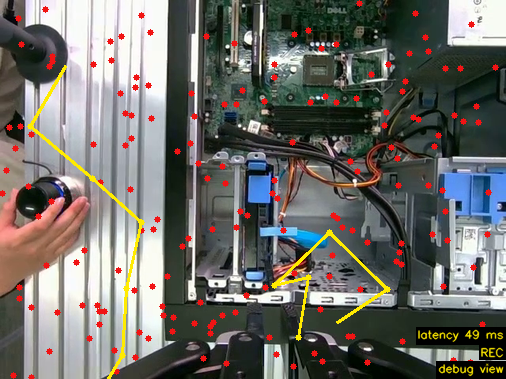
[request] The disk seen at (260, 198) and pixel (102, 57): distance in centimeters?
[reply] 34.4cm
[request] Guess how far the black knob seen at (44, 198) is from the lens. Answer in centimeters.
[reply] 41.6cm
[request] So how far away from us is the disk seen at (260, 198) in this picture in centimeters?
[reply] 29.7cm
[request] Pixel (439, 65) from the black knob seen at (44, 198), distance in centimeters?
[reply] 51.1cm
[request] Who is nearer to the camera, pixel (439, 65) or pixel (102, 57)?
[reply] Pixel (439, 65)
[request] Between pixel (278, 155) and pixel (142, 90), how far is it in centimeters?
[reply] 23.8cm
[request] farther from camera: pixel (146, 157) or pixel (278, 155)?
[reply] Pixel (146, 157)
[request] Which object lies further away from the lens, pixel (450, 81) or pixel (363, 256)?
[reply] Pixel (363, 256)
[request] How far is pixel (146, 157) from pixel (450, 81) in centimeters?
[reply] 41.7cm
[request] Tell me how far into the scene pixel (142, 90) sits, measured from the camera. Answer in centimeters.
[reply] 45.7cm
